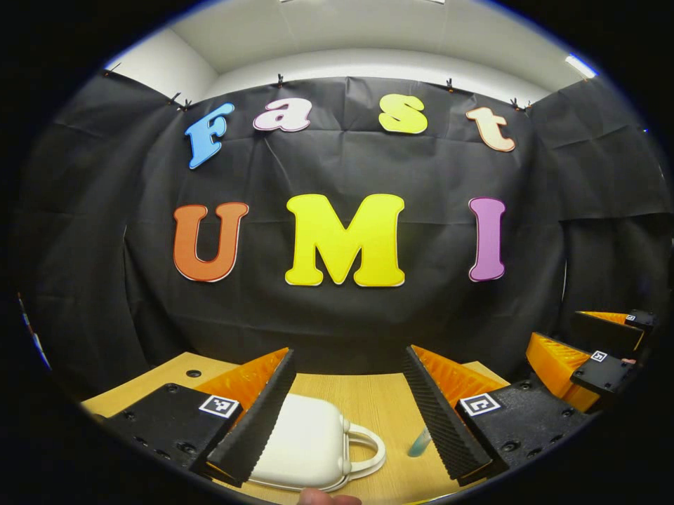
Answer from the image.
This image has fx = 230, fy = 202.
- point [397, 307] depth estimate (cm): 60.7
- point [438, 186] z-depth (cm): 61.6
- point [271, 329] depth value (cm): 62.0
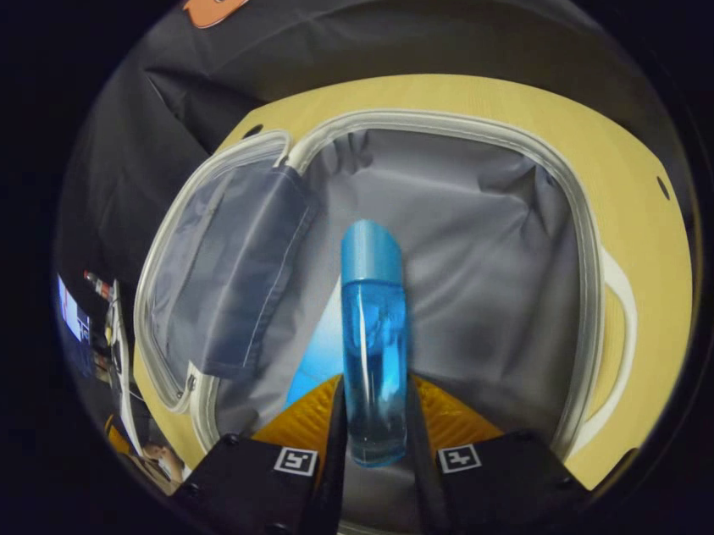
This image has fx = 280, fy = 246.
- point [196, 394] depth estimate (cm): 10.9
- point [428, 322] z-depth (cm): 17.6
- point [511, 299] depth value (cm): 15.9
